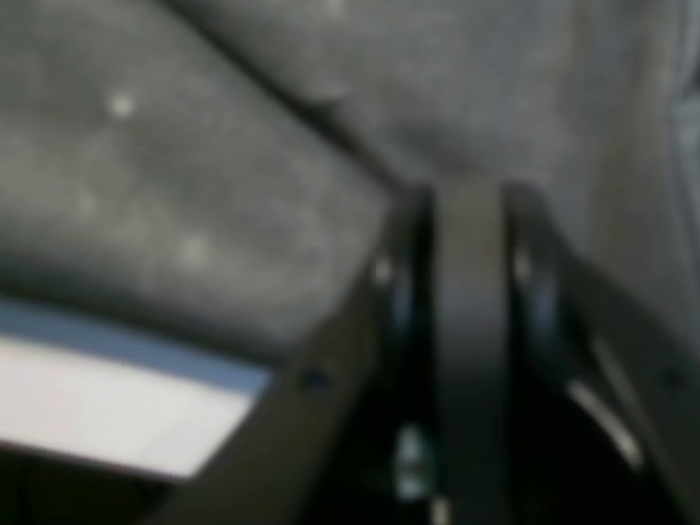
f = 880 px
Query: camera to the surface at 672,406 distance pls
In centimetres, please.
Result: Approx. 7.5 cm.
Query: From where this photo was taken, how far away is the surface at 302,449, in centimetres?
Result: Approx. 7.5 cm.
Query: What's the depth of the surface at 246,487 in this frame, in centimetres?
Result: Approx. 7.1 cm.
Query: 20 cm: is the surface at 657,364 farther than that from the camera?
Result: No.
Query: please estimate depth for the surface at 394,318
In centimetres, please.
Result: Approx. 9.4 cm.
